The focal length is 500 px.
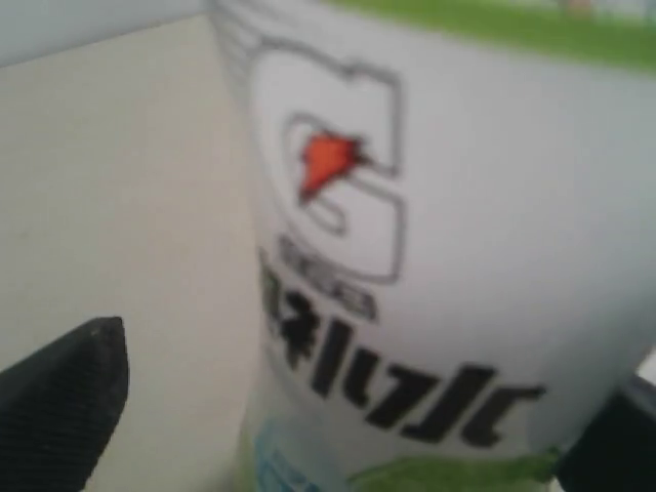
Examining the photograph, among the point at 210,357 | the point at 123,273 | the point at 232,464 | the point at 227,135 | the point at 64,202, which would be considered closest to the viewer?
the point at 232,464

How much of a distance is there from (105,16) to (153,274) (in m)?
0.250

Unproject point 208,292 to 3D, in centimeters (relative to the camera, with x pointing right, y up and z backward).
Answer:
(-4.6, -2.7, -19.7)

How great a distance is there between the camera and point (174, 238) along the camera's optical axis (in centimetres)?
21.8

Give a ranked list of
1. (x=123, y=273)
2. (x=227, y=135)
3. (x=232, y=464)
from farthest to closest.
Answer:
(x=227, y=135), (x=123, y=273), (x=232, y=464)

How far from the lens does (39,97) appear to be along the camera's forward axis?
0.975ft

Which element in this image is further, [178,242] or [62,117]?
[62,117]

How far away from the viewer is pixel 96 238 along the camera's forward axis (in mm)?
214

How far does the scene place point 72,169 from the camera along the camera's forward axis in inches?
9.75

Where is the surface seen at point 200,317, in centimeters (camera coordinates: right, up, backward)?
(-4.6, -3.5, -18.7)

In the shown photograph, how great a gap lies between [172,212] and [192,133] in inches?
2.81

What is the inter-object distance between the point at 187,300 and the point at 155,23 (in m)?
0.291

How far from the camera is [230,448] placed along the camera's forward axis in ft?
0.496

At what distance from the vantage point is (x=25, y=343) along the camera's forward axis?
171 mm

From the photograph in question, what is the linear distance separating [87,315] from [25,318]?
0.067 feet

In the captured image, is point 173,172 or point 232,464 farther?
point 173,172

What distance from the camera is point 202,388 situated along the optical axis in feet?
0.541

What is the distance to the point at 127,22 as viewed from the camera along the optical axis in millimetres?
380

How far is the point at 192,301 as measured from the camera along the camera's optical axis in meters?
0.192

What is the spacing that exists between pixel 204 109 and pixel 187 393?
7.64 inches

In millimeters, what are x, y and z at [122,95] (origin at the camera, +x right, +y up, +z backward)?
(-124, 78, -311)

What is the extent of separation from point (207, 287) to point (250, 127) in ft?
0.426

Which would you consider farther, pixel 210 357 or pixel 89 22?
pixel 89 22
